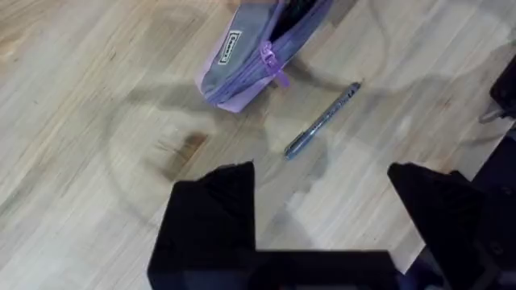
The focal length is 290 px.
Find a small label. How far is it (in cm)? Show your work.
Pixel: (234, 35)
Edges: (221, 64), (236, 31)
Apparent span = sqrt((236 - 221)**2 + (64 - 31)**2) = 36 px
True span ~ 3.9 cm
Depth = focal length * true span / apparent span = 290 * 3.9 / 36 = 31.4 cm
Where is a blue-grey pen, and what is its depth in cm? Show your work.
Pixel: (303, 138)
Edges: (285, 156), (359, 83)
Apparent span = sqrt((359 - 285)**2 + (156 - 83)**2) = 104 px
True span ~ 14.2 cm
Depth = focal length * true span / apparent span = 290 * 14.2 / 104 = 39.6 cm
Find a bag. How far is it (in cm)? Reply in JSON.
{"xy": [272, 25], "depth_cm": 28.3}
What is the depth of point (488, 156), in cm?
45.7
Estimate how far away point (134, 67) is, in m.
0.356
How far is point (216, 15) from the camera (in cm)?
36.8
